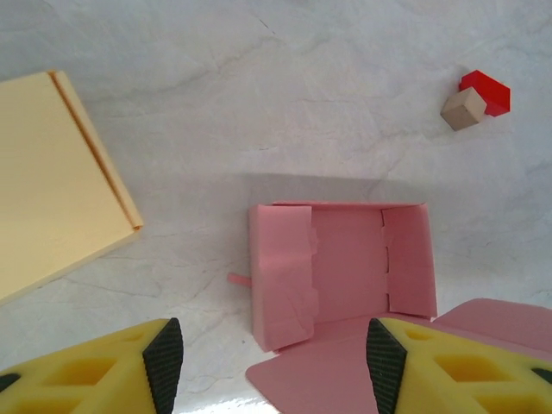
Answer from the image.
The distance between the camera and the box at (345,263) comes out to 31 cm.
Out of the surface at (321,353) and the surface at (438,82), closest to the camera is the surface at (321,353).
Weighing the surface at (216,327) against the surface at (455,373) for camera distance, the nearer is the surface at (455,373).
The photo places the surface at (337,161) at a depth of 32 cm.
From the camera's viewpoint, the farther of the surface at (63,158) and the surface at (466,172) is the surface at (466,172).
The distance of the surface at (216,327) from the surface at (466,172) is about 33 cm.
